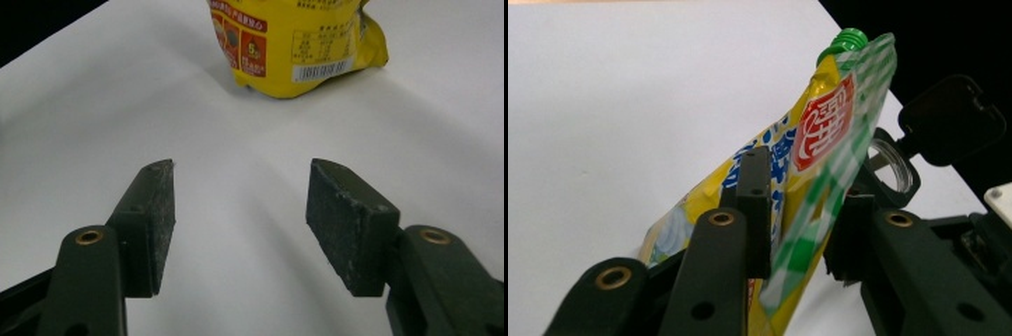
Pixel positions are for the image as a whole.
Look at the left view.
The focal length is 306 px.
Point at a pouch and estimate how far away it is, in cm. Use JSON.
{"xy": [300, 43], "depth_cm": 15.1}
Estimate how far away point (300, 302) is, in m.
0.13
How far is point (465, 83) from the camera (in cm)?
16.2
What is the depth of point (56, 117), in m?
0.26
